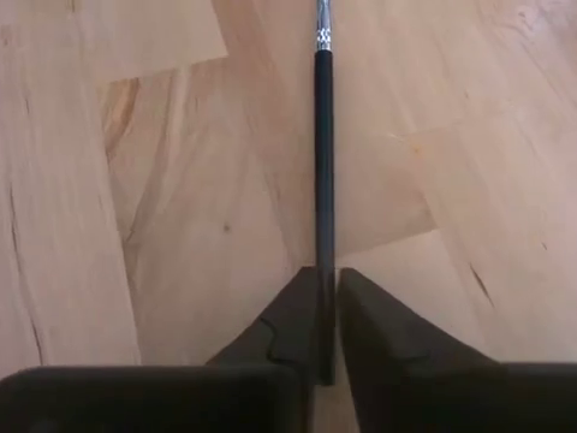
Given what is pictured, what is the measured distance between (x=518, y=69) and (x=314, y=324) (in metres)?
0.12

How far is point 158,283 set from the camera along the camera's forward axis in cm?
10.9

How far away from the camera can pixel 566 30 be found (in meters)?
0.14

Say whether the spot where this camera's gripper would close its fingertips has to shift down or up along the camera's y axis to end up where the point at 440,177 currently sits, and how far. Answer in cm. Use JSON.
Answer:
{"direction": "up", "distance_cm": 3.1}

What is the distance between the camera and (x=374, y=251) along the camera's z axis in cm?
11.4

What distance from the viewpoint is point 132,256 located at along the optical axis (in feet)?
0.36

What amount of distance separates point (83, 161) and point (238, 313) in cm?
6.6

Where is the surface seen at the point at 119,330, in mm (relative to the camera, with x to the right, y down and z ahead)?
(-45, 30, 105)

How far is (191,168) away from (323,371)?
69 millimetres

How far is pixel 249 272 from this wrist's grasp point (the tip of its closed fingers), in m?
0.02

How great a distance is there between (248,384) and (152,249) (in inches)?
3.34

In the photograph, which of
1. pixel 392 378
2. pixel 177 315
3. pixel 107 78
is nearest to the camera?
pixel 392 378

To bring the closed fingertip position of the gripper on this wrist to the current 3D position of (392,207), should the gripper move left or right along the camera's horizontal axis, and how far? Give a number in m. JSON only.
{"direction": "right", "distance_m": 0.019}

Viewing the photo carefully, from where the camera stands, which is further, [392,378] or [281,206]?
[281,206]

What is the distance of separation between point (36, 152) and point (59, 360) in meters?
0.06

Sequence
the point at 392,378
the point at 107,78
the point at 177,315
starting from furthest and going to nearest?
the point at 107,78 → the point at 177,315 → the point at 392,378

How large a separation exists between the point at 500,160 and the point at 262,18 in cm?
9.4

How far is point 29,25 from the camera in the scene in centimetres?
13.3

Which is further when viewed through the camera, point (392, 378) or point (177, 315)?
point (177, 315)

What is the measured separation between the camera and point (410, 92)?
131 mm

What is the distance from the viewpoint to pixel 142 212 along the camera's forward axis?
11.5 centimetres

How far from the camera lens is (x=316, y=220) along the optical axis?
112mm

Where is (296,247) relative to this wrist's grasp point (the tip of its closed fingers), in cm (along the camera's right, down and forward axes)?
(-1.0, -1.0, 0.3)

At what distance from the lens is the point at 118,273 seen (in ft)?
0.36

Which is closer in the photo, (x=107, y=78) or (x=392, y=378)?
(x=392, y=378)

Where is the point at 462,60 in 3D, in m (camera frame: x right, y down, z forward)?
(0.061, -0.054, 0.135)

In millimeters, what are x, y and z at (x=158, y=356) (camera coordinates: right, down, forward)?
(-34, 37, 103)
